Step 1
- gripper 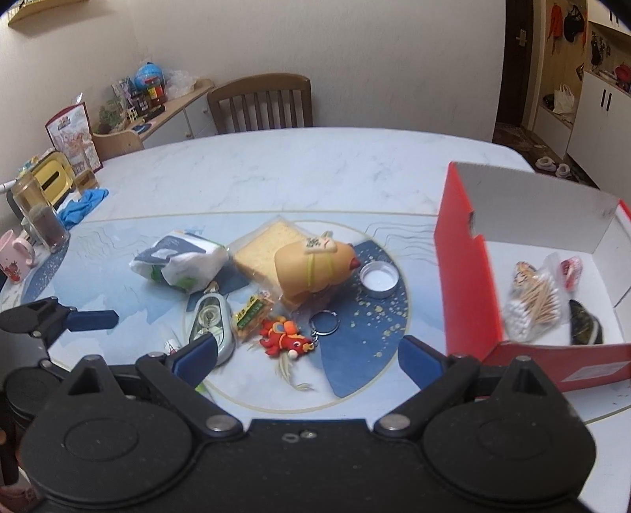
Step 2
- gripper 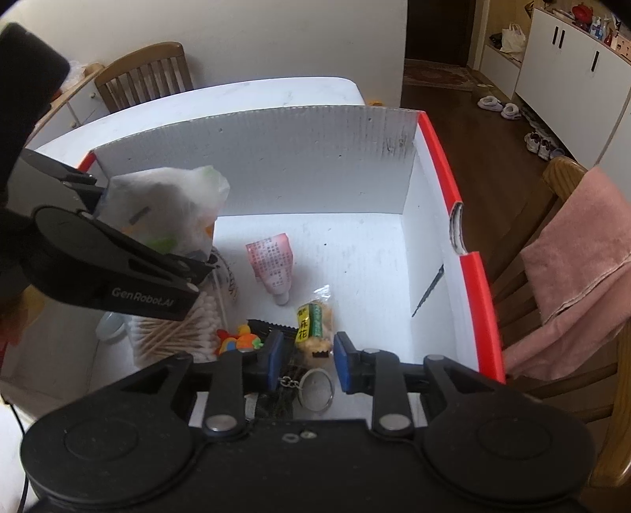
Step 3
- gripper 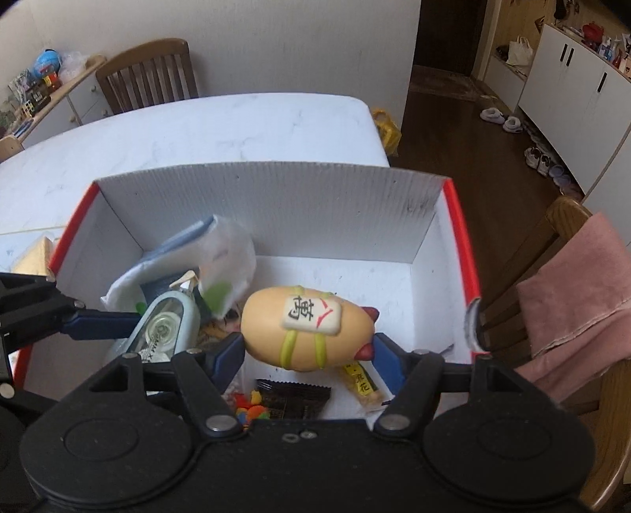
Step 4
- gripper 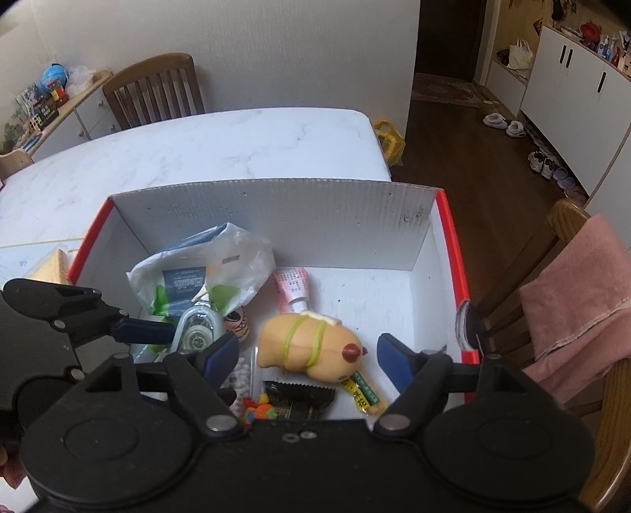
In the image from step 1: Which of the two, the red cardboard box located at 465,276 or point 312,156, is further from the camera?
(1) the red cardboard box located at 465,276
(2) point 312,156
2
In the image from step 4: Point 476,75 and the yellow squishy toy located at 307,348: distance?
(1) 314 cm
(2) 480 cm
1
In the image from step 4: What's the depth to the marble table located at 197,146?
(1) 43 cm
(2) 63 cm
1
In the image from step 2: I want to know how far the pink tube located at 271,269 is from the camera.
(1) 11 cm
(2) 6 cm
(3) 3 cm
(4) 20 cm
4
